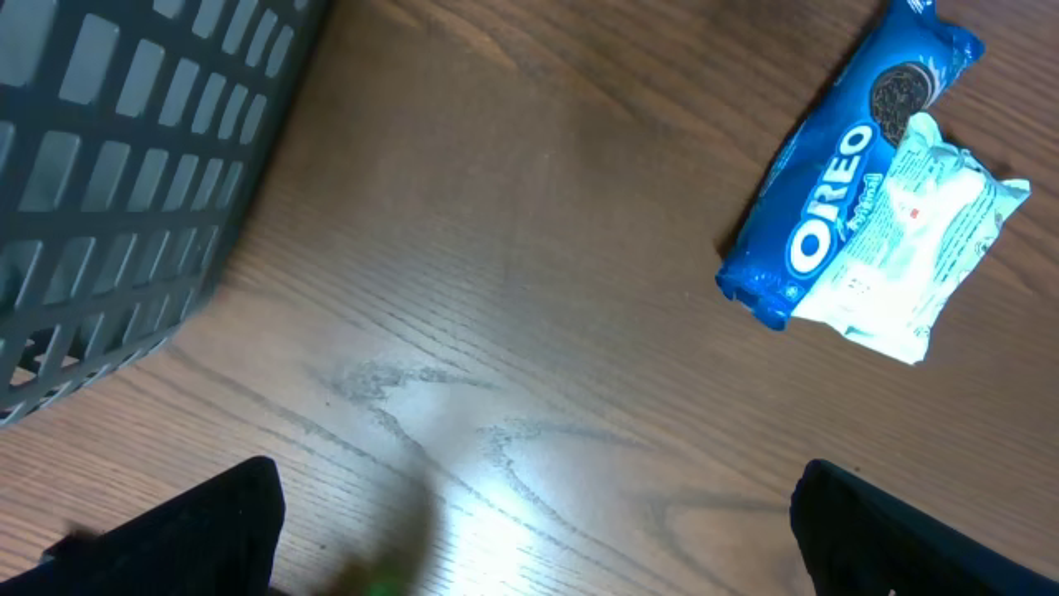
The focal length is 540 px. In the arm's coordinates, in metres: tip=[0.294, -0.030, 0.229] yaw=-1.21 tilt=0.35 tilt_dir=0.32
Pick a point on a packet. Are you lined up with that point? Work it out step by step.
Packet: pixel (917, 52)
Where the gripper would land: (525, 313)
Error right in the picture ≈ 0.206 m
Error up in the picture ≈ 0.148 m
Picture right, in the arm's axes = (cos(yaw), sin(yaw)) = (cos(-1.21), sin(-1.21)) = (0.353, -0.936)
Picture up, in the arm's axes = (-sin(yaw), cos(yaw)) = (0.936, 0.353)
Move = error right × picture right + error up × picture up = 0.206 × (0.353, -0.936) + 0.148 × (0.936, 0.353) = (0.211, -0.141) m
Target = tip + move = (0.294, -0.030) + (0.211, -0.141) = (0.505, -0.171) m
Distance to move = √(0.211² + (-0.141)²) = 0.254 m
Lined up (within 0.02 m)? 0.254 ≥ 0.02, so no
